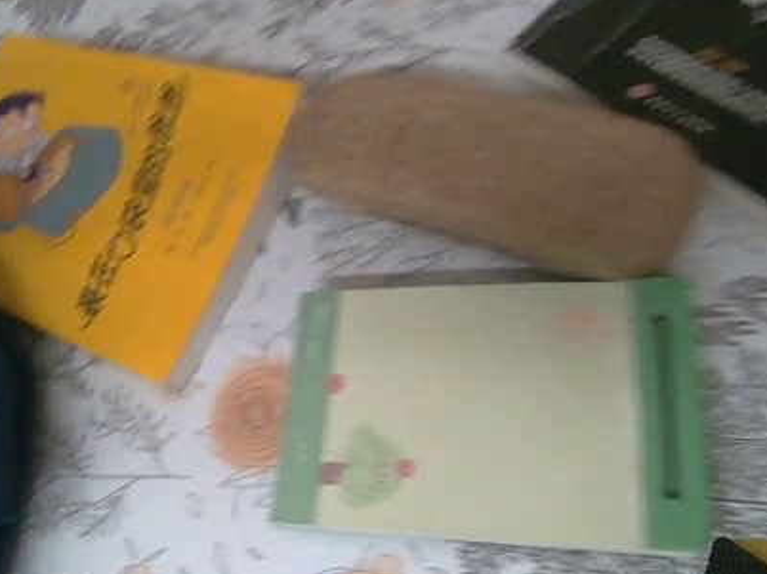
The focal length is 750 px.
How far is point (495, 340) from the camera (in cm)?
26.6
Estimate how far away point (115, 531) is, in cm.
30.0
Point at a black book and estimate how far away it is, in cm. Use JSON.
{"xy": [752, 31], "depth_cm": 29.2}
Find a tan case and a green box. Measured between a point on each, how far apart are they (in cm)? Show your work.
Tan case: pixel (495, 164), depth ≈ 27.2 cm
Green box: pixel (504, 412), depth ≈ 25.5 cm
Gap across the image ≈ 8.8 cm
Depth gap = 27.2 − 25.5 = 1.7 cm
Total distance = √(gap across the image² + depth gap²) = √(8.8² + 1.7²) = 9.0 cm
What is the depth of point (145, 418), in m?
0.317
